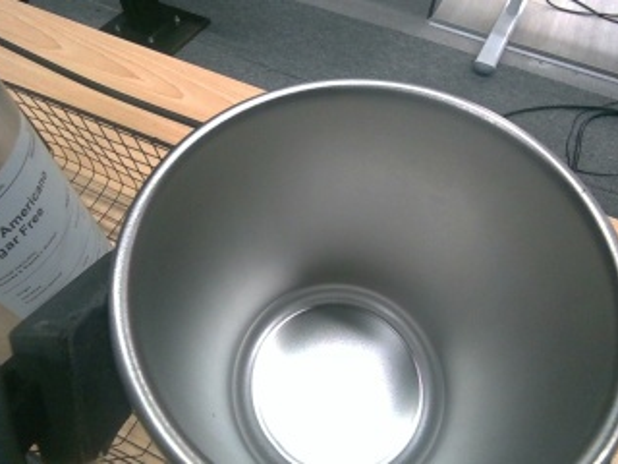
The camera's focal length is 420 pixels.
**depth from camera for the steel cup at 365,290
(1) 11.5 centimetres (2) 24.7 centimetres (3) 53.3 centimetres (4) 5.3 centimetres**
1

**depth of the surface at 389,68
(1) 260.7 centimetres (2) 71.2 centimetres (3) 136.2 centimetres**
3

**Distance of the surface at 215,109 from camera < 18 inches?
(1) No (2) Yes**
2

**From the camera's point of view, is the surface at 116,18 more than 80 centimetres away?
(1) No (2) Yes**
2

